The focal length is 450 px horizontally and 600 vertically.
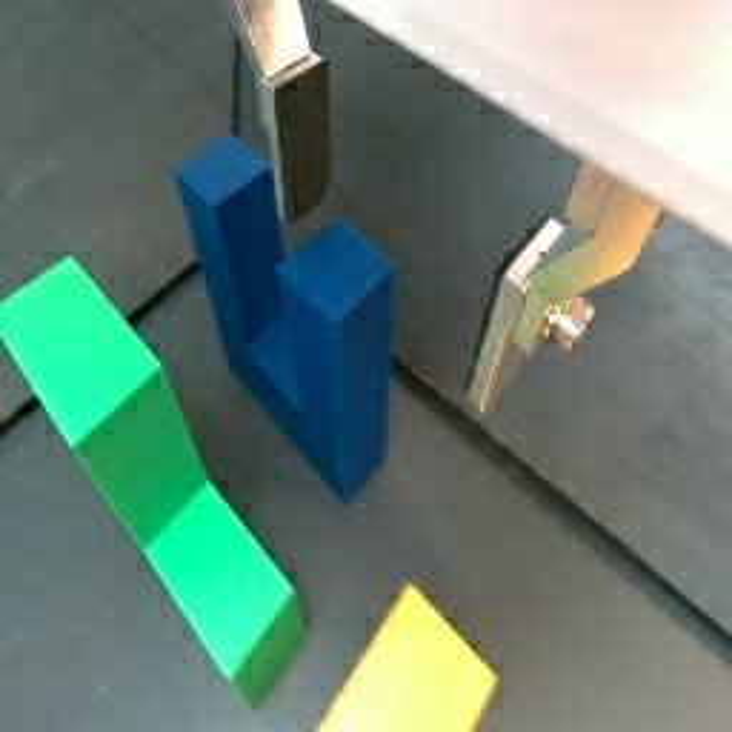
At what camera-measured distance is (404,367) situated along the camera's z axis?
0.264 meters

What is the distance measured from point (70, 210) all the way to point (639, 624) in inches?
13.25

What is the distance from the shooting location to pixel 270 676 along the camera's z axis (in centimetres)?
17.7

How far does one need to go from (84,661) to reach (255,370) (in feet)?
0.396

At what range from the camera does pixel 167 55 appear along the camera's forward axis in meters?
0.291

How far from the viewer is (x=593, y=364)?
0.209 metres

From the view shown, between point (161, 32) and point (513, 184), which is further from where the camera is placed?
point (161, 32)

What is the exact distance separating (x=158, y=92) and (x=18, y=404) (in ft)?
0.544

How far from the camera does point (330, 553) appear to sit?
0.212m

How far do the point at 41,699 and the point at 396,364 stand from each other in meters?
0.203

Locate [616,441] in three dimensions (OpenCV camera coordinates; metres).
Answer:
(0.119, 0.025, 0.204)

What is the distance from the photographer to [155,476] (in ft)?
0.508

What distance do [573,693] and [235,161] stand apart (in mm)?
218

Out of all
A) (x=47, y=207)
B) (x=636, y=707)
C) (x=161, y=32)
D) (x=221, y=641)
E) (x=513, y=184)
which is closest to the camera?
(x=221, y=641)

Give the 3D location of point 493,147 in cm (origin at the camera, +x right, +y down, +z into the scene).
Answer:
(7.1, -8.7, 23.3)

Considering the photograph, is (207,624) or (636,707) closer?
(207,624)

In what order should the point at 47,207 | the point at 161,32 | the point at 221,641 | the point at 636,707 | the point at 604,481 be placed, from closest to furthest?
the point at 221,641 < the point at 636,707 < the point at 604,481 < the point at 47,207 < the point at 161,32

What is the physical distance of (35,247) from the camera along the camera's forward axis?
9.85 inches

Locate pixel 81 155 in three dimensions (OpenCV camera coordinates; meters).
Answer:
(-0.163, -0.095, 0.263)

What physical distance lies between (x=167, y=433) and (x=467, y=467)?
148 mm

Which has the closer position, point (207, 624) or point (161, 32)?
point (207, 624)

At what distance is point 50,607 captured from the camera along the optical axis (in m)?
0.200

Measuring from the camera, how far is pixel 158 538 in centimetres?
16.8
